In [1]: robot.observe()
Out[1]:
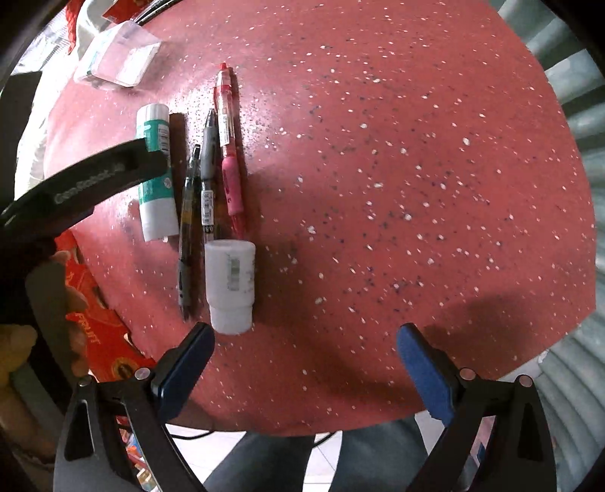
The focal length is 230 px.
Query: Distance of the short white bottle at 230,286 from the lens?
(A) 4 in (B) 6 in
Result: (B) 6 in
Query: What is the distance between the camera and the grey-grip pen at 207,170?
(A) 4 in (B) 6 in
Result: (B) 6 in
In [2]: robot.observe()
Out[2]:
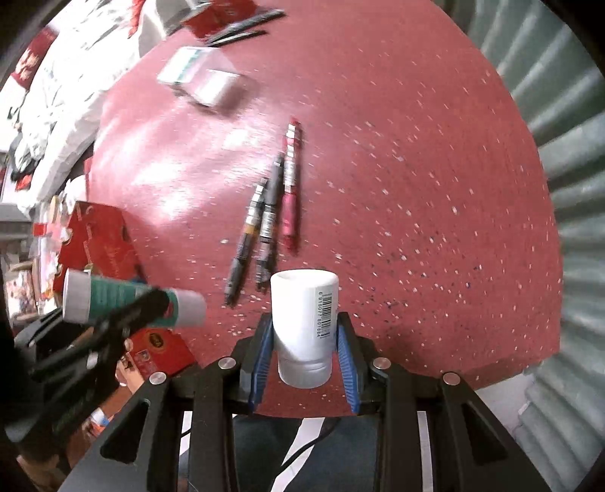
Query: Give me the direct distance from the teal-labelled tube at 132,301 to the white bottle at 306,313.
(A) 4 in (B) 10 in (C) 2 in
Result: (A) 4 in
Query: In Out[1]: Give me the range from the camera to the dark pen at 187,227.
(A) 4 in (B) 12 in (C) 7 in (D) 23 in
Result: (C) 7 in
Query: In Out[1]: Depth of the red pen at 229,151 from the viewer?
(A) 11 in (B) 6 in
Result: (B) 6 in
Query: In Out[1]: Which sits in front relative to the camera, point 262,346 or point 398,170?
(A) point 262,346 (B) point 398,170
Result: (B) point 398,170
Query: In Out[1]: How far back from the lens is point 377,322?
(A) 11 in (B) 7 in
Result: (B) 7 in
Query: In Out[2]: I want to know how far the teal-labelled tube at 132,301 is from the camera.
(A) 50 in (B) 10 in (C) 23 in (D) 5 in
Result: (D) 5 in
